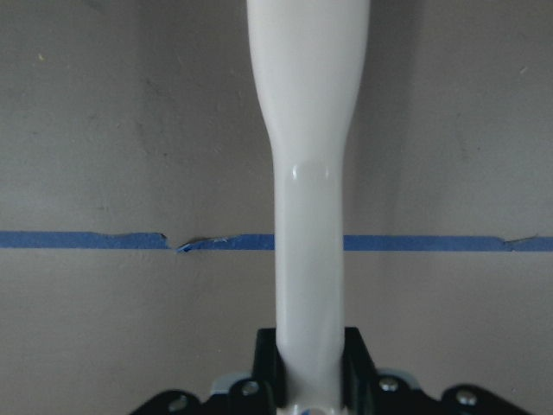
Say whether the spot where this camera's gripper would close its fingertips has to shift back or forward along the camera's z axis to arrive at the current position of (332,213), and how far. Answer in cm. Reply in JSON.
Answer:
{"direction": "back", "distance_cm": 2.3}

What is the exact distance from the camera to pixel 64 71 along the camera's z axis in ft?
0.59

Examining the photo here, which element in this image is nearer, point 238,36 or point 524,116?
point 238,36

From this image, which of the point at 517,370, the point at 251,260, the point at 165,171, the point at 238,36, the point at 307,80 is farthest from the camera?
the point at 517,370

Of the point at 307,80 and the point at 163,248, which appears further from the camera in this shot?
the point at 163,248

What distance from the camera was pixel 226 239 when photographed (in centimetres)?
21.8

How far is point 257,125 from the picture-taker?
195mm

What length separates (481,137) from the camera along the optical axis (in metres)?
0.20

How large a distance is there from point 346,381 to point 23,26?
197 millimetres

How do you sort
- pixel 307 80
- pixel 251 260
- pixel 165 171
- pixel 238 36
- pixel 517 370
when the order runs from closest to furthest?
pixel 307 80, pixel 238 36, pixel 165 171, pixel 251 260, pixel 517 370

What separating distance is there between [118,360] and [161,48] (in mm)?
183

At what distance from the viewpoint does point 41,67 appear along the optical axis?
179mm

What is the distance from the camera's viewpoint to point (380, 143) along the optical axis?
0.20 m

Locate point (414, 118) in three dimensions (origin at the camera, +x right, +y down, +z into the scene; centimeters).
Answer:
(6.8, -4.5, 19.9)

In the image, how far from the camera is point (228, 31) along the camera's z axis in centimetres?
17.7

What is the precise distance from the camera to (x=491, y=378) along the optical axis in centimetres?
27.2

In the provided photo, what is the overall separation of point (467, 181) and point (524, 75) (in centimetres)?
5.7

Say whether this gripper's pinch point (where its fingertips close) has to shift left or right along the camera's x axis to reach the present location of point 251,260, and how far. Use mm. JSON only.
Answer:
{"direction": "left", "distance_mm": 27}

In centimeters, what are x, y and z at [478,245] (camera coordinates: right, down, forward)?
(11.5, 2.1, 23.0)

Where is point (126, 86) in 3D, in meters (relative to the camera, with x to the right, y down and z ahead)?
(-0.069, -0.056, 0.184)

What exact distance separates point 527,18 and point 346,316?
180 mm

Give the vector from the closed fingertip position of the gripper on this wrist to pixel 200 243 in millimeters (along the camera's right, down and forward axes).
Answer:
(-54, -39, 58)

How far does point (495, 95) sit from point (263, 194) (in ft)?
0.41

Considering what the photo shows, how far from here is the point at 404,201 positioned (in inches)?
8.50

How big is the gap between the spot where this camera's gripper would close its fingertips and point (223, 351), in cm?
10.4

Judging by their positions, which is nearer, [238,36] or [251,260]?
[238,36]

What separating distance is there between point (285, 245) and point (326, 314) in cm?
2.7
